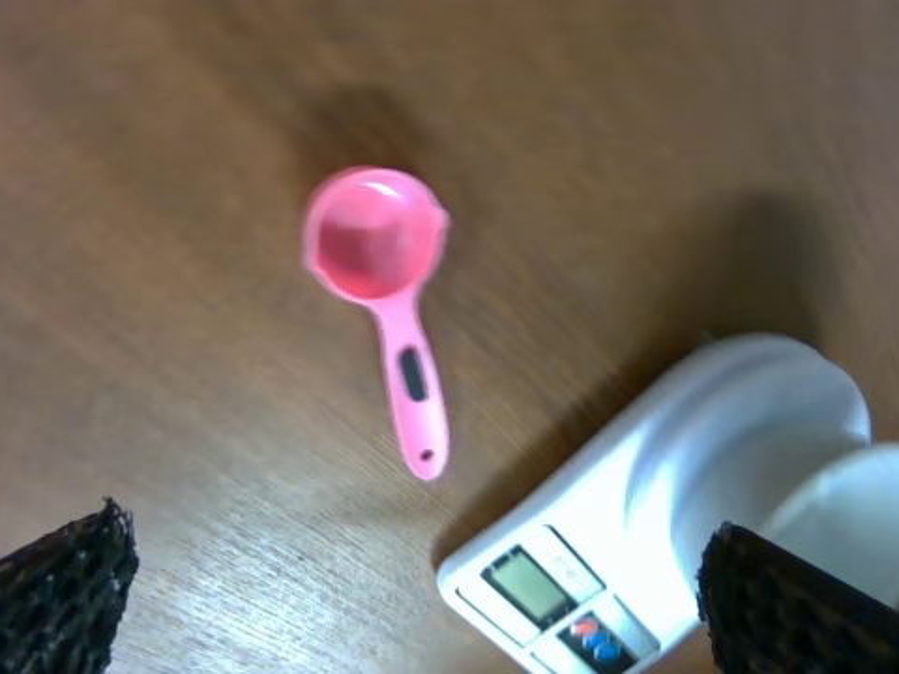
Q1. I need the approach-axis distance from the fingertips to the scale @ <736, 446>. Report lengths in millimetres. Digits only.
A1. 153

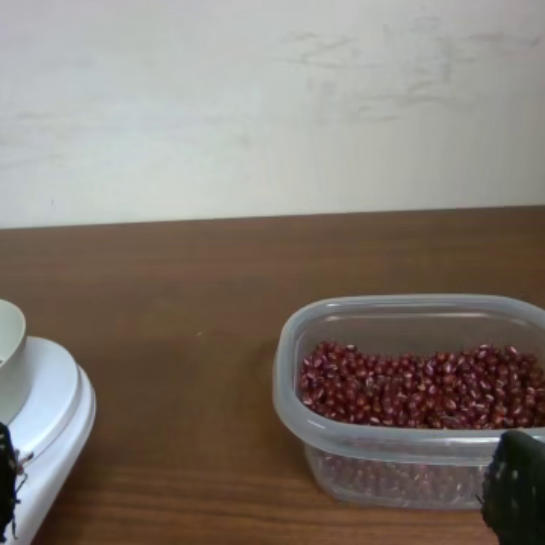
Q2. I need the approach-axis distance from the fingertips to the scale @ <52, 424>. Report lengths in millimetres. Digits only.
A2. 155

